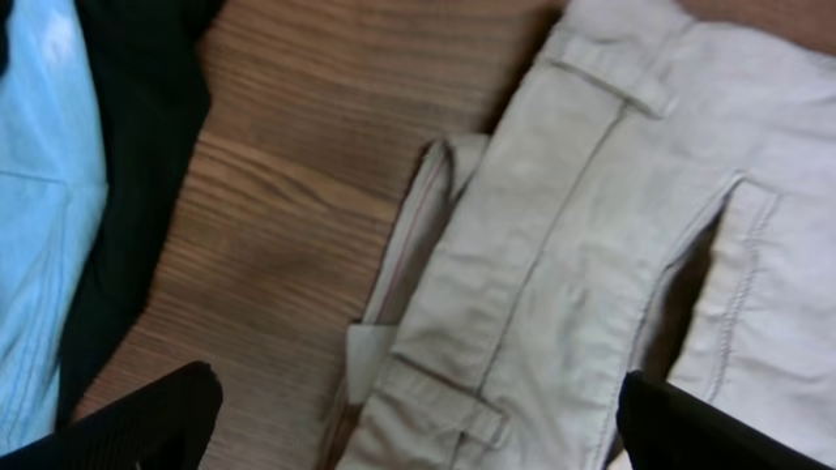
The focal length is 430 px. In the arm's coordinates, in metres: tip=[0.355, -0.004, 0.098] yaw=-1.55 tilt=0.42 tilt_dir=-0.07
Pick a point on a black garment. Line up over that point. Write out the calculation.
Black garment: at (144, 33)
Spot straight below the gripper: (408, 303)
Error right in the picture ≈ -0.112 m
Error up in the picture ≈ 0.114 m
Picture right, in the arm's axes = (cos(yaw), sin(yaw)) = (cos(-1.55), sin(-1.55)) = (0.021, -1.000)
Picture up, in the arm's axes = (-sin(yaw), cos(yaw)) = (1.000, 0.021)
Move = error right × picture right + error up × picture up = -0.112 × (0.021, -1.000) + 0.114 × (1.000, 0.021) = (0.112, 0.114) m
Goal = tip + move = (0.355, -0.004) + (0.112, 0.114) = (0.467, 0.110) m
Length of the move = √(0.112² + 0.114²) = 0.160 m
Lined up before moving (within 0.02 m)? 0.160 ≥ 0.02, so no
